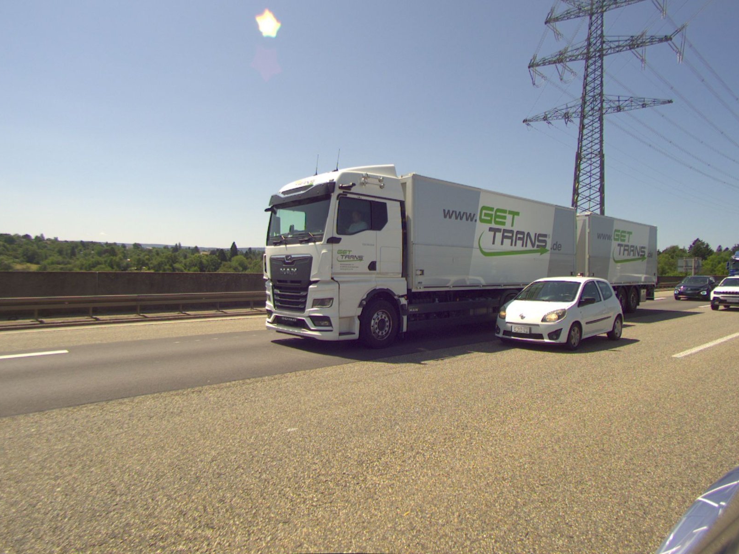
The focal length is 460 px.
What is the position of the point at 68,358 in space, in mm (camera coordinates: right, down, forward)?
(-5204, 1362, 7675)

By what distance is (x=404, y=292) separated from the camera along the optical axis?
32.4 feet

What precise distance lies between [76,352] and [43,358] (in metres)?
0.58

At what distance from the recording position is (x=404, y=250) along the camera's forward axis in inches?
390

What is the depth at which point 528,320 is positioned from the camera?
9.66 m

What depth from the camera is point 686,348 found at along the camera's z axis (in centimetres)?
976

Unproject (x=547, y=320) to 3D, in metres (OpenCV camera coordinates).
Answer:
(3.54, 0.84, 9.38)

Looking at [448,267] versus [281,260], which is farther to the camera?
[448,267]

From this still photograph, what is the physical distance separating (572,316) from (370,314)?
405 centimetres

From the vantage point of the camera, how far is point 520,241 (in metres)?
13.0

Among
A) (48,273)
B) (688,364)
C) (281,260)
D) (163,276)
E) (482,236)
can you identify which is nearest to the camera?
(688,364)

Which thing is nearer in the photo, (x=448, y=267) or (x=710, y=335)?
(x=448, y=267)

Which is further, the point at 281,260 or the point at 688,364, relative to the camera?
the point at 281,260

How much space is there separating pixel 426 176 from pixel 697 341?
705 cm

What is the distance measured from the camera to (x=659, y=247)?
21.0 m

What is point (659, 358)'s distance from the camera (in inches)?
339

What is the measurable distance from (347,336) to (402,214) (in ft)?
9.35

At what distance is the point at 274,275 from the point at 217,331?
276cm

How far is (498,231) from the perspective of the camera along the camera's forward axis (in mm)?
12388

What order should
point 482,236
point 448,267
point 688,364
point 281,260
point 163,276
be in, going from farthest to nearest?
1. point 163,276
2. point 482,236
3. point 448,267
4. point 281,260
5. point 688,364

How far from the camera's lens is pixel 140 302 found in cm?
1366

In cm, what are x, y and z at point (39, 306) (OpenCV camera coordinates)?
(-888, 76, 1187)

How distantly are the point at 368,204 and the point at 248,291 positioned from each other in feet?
27.3
